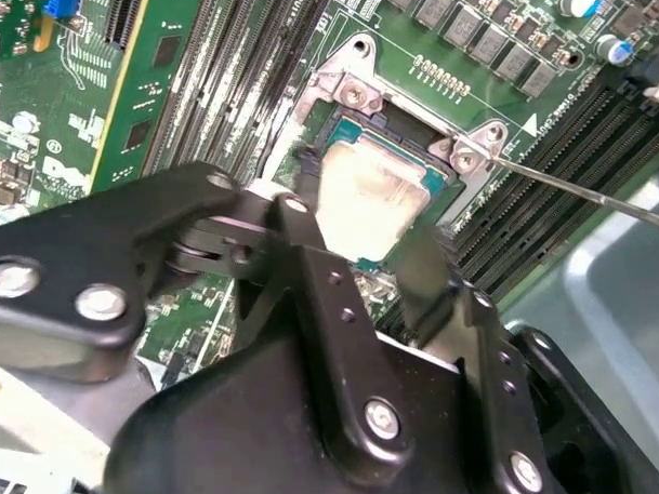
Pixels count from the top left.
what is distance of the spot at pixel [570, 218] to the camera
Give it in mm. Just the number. 168
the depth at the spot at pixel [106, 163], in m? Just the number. 0.133
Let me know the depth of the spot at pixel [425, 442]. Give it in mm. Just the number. 71
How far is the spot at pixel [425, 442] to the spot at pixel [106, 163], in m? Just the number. 0.120
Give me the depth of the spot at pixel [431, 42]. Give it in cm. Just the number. 13.5
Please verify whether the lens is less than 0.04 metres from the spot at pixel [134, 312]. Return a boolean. false
